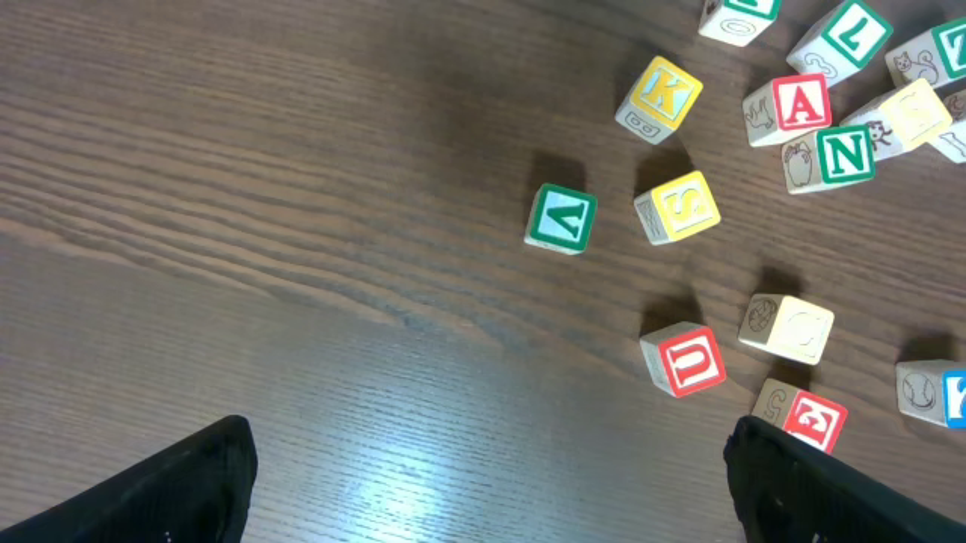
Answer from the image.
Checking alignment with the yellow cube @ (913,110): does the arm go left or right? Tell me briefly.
Confirmed: right.
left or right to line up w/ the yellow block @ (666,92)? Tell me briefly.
Right!
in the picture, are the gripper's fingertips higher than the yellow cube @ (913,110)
No.
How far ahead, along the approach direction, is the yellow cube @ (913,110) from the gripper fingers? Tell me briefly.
Something like 0.202 metres.
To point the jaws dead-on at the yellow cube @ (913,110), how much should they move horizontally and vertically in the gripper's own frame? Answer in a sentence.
The sideways and vertical offset from the gripper's axis to the yellow cube @ (913,110) is 0.229 metres to the right and 0.036 metres up.
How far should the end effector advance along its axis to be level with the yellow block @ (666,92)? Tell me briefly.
Looks like 0.204 metres.
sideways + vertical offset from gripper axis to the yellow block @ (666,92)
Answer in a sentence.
Move 0.095 metres to the right and 0.044 metres up.
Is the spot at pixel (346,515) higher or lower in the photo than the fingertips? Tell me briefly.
The spot at pixel (346,515) is lower in the photo.
